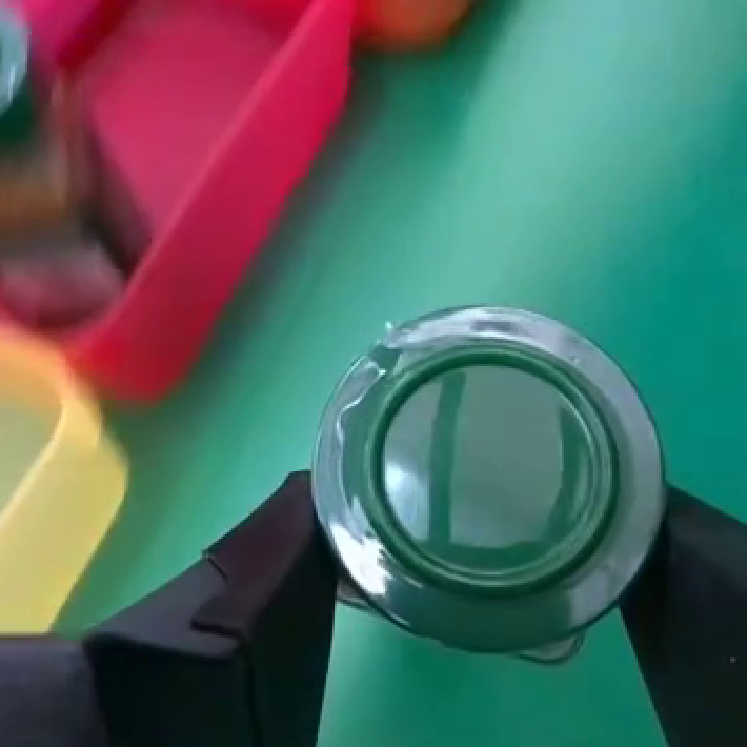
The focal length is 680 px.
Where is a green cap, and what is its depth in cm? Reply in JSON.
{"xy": [489, 466], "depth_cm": 8.4}
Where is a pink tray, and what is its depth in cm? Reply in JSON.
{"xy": [213, 76], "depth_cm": 29.3}
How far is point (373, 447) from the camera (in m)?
0.085
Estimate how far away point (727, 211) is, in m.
0.276
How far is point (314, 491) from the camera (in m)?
0.085
